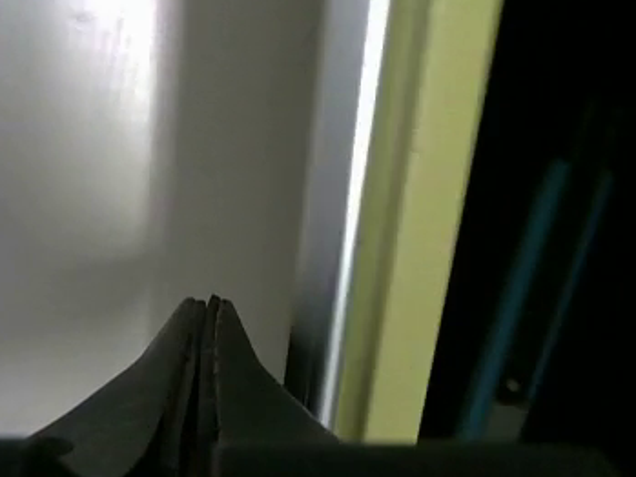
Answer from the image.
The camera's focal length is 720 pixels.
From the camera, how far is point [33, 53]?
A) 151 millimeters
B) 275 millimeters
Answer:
A) 151 millimeters
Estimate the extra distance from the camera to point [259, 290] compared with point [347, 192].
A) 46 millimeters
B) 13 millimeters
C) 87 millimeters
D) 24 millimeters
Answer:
C) 87 millimeters
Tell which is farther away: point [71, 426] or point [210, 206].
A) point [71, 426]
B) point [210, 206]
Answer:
B) point [210, 206]
